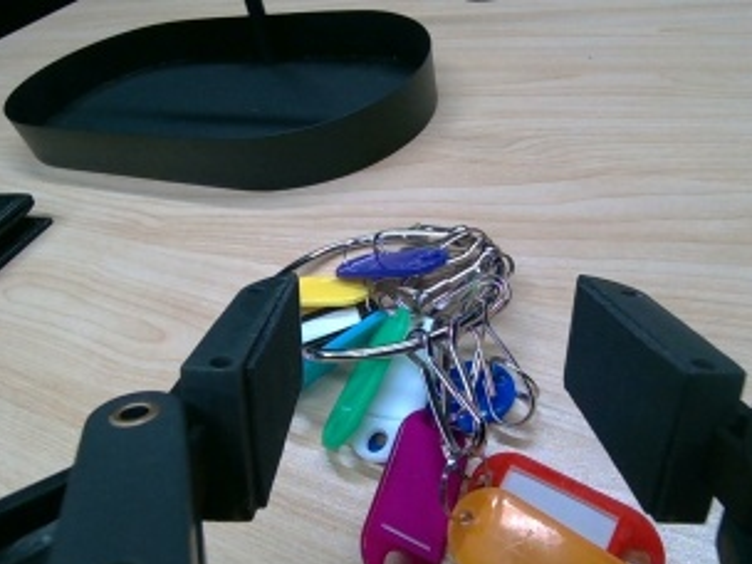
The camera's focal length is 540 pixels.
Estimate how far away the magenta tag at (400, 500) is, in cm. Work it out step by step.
Actual span ≈ 1.7 cm
Edge pixels: (374, 500), (441, 500)
Apparent span = 441 - 374 = 67 px
Distance = focal length × actual span / apparent span = 540 × 1.7 / 67 = 13.7 cm
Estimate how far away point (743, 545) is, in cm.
6.4
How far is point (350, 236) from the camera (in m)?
0.233
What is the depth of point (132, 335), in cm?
21.2
